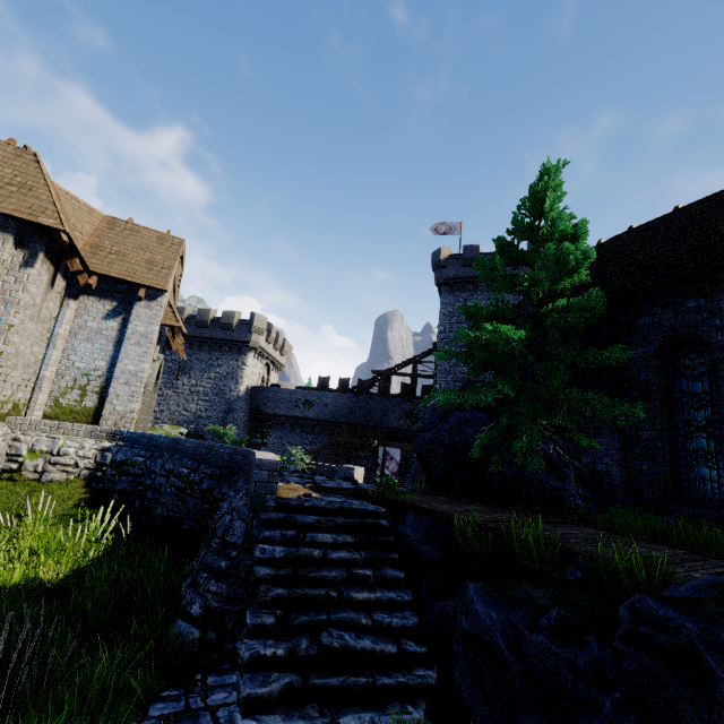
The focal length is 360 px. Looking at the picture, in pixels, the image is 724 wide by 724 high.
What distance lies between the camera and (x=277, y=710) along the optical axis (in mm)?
3633

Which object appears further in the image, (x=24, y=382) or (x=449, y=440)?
(x=24, y=382)

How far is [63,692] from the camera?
11.6 ft

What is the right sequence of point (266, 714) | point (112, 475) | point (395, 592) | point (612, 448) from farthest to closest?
point (112, 475)
point (612, 448)
point (395, 592)
point (266, 714)

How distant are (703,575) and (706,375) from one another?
6401 millimetres

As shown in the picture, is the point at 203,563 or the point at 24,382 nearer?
the point at 203,563

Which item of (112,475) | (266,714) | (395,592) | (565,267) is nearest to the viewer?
(266,714)

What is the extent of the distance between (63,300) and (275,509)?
11990mm

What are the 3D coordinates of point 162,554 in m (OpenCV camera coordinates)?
(-4.14, 4.00, 7.50)

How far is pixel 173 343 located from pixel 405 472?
2104cm

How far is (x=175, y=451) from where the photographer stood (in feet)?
33.7

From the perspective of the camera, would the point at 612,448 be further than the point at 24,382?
No

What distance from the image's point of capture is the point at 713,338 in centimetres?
830

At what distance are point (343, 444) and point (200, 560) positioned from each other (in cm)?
2364

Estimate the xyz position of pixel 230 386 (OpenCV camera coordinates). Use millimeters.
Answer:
(-12412, 2291, 34094)

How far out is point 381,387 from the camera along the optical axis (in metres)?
33.5

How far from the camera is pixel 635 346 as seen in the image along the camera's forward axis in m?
9.77

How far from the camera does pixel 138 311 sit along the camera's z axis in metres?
13.7

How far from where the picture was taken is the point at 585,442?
7395mm

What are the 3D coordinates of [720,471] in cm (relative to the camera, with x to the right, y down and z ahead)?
(794, 242, 802)

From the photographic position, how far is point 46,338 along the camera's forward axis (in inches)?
478

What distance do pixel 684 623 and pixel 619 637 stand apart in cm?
57

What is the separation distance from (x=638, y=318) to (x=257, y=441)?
3151cm
